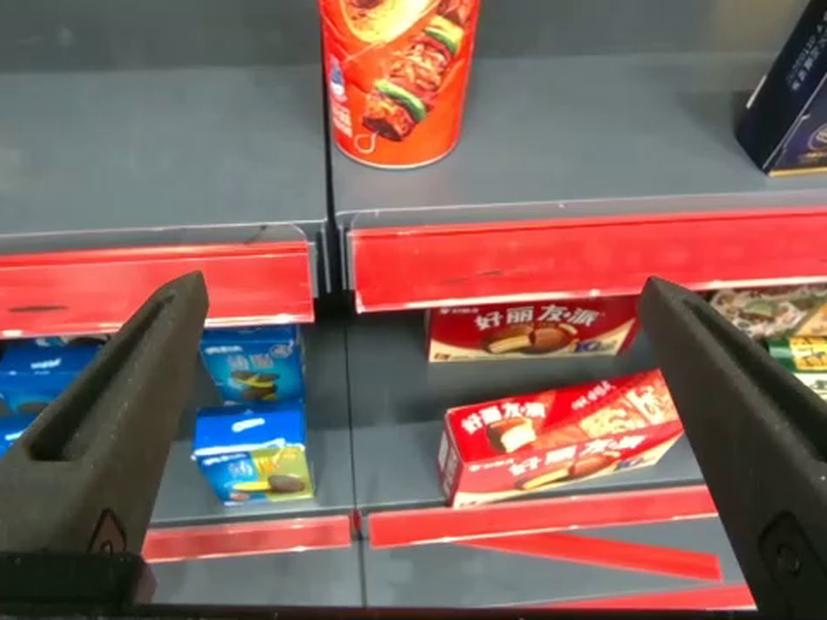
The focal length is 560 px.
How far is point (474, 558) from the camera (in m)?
0.96
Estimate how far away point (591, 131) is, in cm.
32.1
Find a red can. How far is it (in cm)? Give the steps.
Location: (393, 78)
Edge pixels: (328, 84), (467, 84)
Size in the image = 467 - 328 = 139 px
Physical size ~ 6.9 cm
Distance from the camera = focal length * physical size / size in the image = 560 * 6.9 / 139 = 27.8 cm
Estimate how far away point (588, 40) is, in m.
0.38
